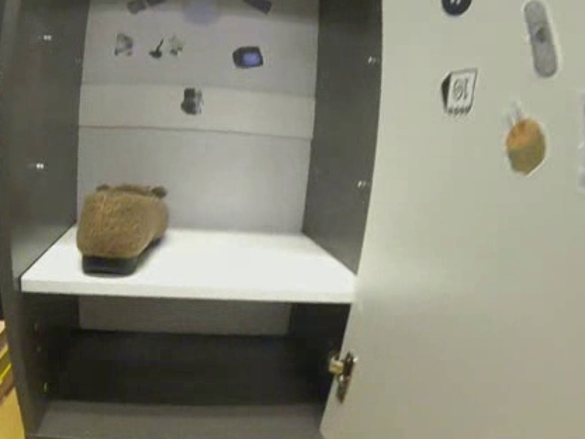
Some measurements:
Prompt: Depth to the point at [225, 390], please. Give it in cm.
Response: 52.3 centimeters

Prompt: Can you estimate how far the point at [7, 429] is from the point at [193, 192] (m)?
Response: 0.474 meters

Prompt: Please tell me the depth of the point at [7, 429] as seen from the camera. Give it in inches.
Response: 18.3 inches

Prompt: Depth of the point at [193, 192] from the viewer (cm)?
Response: 66.8 centimeters

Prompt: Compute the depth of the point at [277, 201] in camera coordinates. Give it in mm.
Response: 697 millimeters

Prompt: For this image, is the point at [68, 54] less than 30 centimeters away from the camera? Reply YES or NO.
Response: NO

